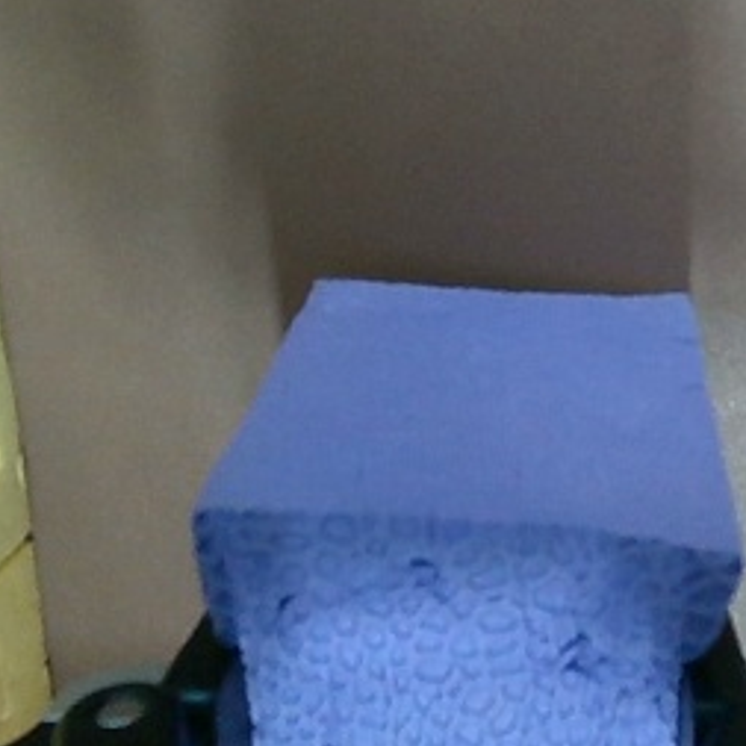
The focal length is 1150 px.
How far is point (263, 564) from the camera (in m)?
0.12
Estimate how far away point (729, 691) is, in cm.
12.3
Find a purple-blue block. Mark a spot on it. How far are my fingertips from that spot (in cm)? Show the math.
Where the fingertips would meet: pixel (477, 654), depth ≈ 16.4 cm
Purple-blue block: pixel (470, 555), depth ≈ 12.2 cm
Ahead = object depth - fingertip depth = 12.2 - 16.4 = -4.2 cm
Right of the fingertips ≈ 0.2 cm
Down from the fingertips ≈ -2.7 cm
Total distance = sqrt(ahead^2 + right^2 + down^2) = sqrt((-4.2)^2 + 0.2^2 + (-2.7)^2) = 5.0 cm
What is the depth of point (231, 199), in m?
0.18
